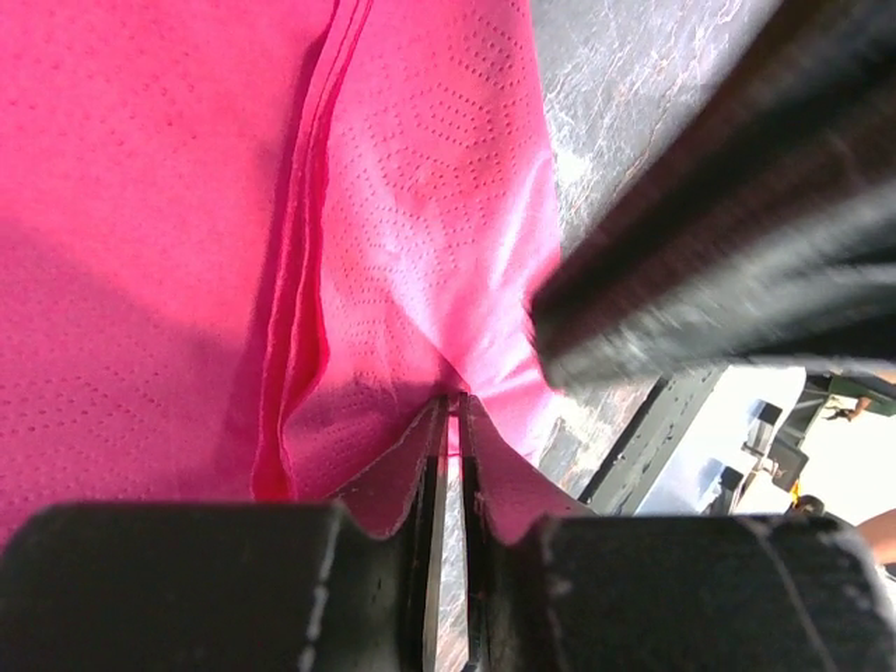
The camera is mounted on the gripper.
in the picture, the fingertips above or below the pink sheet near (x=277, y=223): Below.
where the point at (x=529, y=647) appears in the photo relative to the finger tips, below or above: Below.
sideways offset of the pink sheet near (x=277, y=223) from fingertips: 27 mm to the left.
